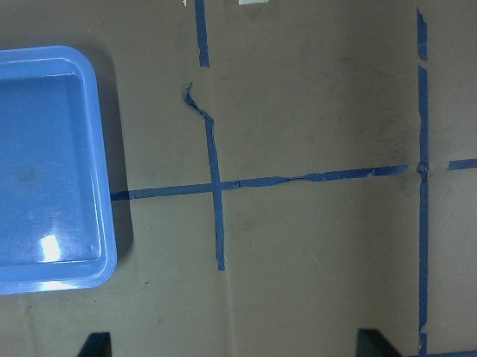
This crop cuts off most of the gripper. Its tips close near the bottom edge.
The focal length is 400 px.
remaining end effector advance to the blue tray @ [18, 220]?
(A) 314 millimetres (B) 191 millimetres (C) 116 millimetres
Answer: A
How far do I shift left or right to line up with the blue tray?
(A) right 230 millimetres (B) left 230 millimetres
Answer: B
